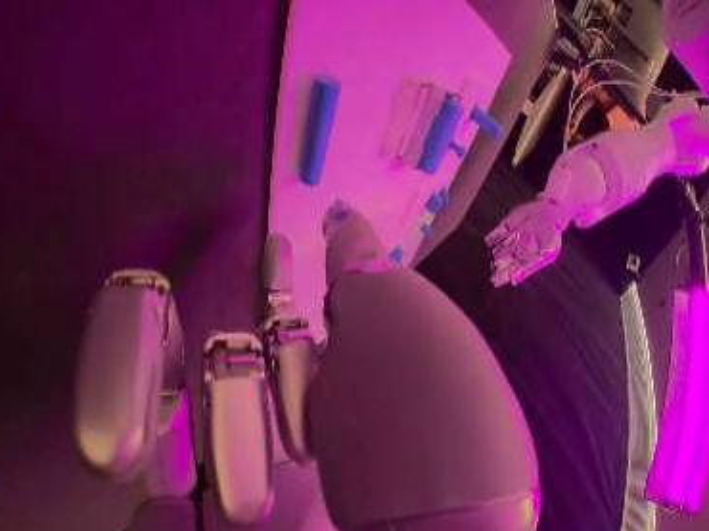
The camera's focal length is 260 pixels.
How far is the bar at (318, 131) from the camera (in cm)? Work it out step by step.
Real size: about 4.7 cm
Opposite edges: (309, 184), (328, 79)
Size in pixels = sqrt((328 - 309)^2 + (184 - 79)^2) = 107 px
Depth = focal length * real size / size in pixels = 260 * 4.7 / 107 = 11.4 cm
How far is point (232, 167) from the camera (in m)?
0.117
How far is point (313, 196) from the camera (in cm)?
17.3
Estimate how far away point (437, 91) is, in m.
0.169
